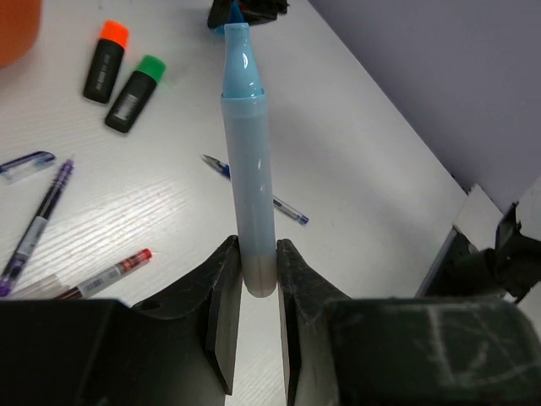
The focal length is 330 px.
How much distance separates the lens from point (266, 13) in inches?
16.24

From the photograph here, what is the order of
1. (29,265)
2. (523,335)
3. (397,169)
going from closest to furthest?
(523,335)
(29,265)
(397,169)

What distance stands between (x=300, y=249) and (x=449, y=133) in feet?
1.653

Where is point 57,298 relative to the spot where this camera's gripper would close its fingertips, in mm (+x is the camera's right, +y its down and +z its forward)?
(-142, 45, 74)

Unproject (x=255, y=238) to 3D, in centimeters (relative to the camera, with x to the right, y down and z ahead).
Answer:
(-0.6, 1.2, 12.4)

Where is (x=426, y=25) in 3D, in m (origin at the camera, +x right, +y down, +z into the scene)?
(0.294, -0.348, 0.626)

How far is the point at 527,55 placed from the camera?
555 mm

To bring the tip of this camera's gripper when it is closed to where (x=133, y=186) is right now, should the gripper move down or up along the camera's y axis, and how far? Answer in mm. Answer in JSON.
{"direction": "up", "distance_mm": 35}

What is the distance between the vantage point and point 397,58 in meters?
0.682

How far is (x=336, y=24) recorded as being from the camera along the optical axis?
72.9cm

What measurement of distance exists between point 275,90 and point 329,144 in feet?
0.362

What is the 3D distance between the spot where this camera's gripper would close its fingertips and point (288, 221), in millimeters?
225

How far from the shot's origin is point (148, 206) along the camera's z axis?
0.968 ft

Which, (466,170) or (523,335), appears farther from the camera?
(466,170)

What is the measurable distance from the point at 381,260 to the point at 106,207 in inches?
12.76

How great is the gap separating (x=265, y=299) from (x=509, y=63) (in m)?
0.606

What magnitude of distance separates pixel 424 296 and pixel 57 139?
448mm

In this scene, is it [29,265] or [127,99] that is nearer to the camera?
[29,265]

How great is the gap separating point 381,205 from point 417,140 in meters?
0.247

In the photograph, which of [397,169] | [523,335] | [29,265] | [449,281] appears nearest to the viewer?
[523,335]

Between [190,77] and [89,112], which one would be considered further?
[190,77]

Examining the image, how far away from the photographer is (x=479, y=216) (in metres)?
0.625

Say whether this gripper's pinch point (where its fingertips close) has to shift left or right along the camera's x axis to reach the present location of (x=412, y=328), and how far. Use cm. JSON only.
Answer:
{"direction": "right", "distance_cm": 2.0}

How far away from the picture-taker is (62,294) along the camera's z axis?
8.90 inches

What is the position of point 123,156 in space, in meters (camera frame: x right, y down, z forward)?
(-0.138, -0.047, 0.305)

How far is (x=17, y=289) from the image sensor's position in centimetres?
21.9

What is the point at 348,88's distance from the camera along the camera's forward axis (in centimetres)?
60.1
